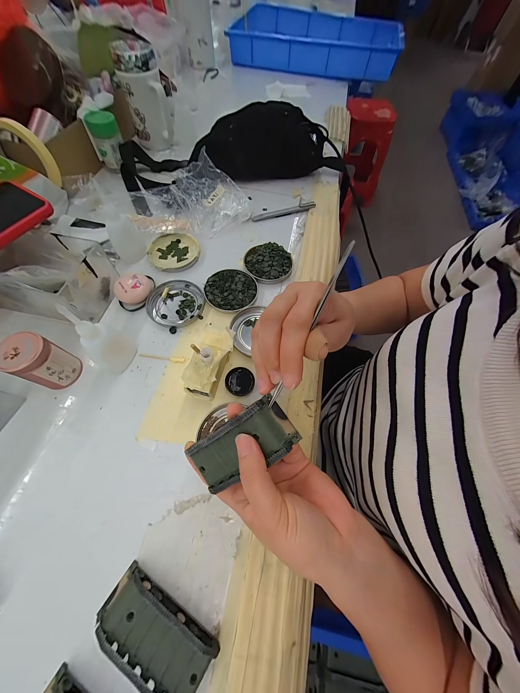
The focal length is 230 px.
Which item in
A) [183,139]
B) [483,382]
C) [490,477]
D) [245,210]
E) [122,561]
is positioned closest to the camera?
[490,477]

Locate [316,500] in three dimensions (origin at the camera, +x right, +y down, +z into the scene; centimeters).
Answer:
(4.3, 11.8, 17.6)

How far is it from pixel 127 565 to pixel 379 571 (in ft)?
0.707

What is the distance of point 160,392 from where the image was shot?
0.281 meters

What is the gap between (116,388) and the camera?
280 mm

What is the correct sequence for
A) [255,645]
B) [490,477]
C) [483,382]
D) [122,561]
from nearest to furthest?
[490,477], [483,382], [255,645], [122,561]

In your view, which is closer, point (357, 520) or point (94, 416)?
point (357, 520)

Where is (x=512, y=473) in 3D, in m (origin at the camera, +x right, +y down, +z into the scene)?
(0.146, 0.073, 0.133)

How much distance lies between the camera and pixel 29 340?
23.5cm

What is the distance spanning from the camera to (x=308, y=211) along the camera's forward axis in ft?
1.444

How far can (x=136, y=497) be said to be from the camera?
23.3cm

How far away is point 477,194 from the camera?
171.9 cm

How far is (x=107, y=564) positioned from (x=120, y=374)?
18.6cm

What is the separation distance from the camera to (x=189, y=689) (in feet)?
0.578

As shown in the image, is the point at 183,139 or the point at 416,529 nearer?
the point at 416,529

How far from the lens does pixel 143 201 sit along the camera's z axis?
1.261 feet

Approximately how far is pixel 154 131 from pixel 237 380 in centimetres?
56.4

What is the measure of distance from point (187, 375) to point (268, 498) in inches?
5.77

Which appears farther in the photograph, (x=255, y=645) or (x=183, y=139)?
(x=183, y=139)

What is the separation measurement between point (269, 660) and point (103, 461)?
0.226m

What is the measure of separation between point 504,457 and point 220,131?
0.600 metres

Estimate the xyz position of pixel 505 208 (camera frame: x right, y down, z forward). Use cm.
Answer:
(177.7, -100.0, 166.7)

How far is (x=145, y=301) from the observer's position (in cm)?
32.9
